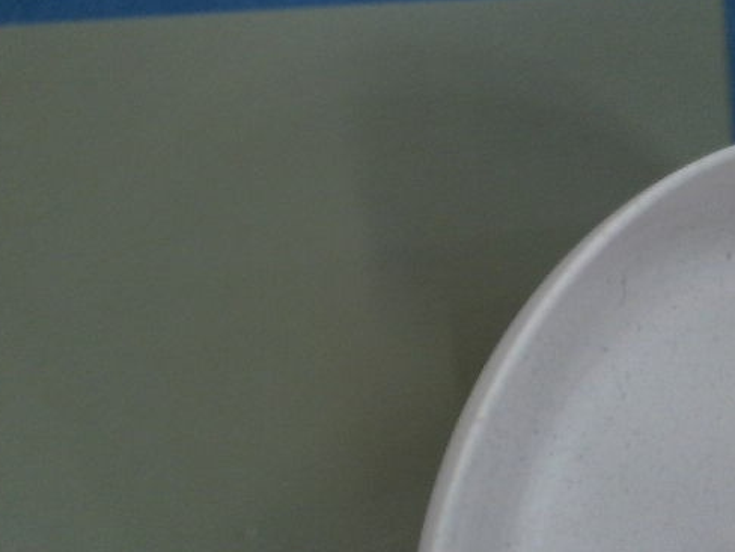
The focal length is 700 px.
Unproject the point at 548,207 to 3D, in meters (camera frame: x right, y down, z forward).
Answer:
(0.065, -0.025, 0.251)

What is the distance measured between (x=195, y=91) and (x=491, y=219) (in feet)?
0.354

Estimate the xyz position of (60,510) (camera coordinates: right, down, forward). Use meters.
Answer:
(-0.093, 0.071, 0.212)

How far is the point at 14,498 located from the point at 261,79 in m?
0.149

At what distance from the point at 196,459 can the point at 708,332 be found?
0.160 metres

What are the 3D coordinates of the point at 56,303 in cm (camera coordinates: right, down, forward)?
(-9.4, 0.8, 21.1)

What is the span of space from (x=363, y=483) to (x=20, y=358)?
115 mm

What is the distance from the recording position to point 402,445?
0.237 m

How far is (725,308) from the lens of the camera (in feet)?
0.672

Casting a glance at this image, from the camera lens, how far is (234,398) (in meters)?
0.223

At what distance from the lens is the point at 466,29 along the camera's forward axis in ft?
0.794

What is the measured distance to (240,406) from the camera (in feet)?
0.735

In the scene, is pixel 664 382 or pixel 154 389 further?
pixel 154 389

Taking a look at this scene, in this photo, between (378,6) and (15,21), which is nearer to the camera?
(15,21)

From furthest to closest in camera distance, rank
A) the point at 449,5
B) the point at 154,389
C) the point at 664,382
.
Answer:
the point at 449,5 → the point at 154,389 → the point at 664,382

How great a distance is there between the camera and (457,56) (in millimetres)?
241

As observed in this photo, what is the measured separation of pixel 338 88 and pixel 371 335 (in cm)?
8.3

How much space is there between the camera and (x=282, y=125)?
0.742ft

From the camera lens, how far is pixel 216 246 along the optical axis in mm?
221

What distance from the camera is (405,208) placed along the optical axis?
23.7 centimetres

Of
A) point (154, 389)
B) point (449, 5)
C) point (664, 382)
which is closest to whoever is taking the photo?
point (664, 382)

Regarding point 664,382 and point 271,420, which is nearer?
point 664,382

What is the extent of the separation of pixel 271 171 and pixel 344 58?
45 mm
